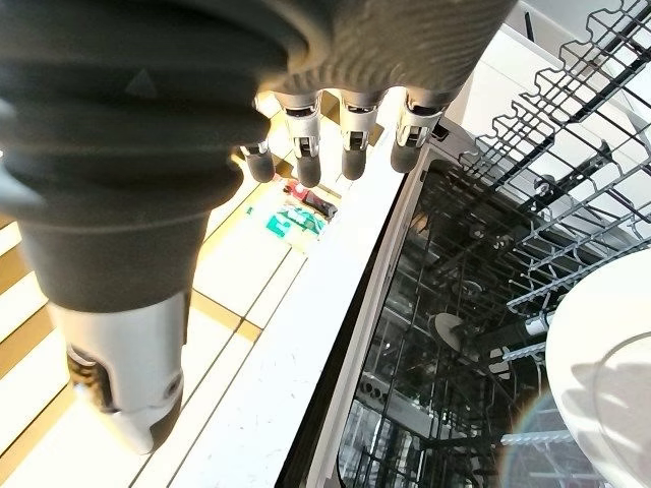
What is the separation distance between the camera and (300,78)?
8.2 cm

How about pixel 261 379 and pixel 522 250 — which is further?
pixel 522 250

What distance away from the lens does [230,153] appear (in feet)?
0.209

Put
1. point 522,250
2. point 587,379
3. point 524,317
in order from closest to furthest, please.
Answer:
point 587,379 < point 524,317 < point 522,250

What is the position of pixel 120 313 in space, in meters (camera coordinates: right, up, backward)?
(-0.038, -0.010, -0.063)

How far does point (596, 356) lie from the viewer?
0.218 metres

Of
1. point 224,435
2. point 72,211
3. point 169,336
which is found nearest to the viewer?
point 72,211

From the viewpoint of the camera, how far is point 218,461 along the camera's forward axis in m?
0.176

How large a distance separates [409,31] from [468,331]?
0.504 m

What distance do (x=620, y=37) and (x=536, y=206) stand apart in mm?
271

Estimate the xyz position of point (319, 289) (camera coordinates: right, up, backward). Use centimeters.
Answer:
(0.7, -2.3, -25.4)

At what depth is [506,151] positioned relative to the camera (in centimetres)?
52.1

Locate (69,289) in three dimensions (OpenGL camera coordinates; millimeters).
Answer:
(-44, -5, -58)

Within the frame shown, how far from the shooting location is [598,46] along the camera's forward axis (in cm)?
36.7

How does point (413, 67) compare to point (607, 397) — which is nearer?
point (413, 67)

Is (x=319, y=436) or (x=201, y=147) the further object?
(x=319, y=436)

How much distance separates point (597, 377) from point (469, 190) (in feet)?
1.462

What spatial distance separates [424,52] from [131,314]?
0.288 feet

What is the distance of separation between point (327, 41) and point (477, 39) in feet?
0.119

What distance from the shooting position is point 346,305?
0.835ft

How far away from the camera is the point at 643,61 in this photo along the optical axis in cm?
35.8

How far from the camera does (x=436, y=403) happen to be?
0.423 meters

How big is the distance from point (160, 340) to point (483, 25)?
10.0 cm
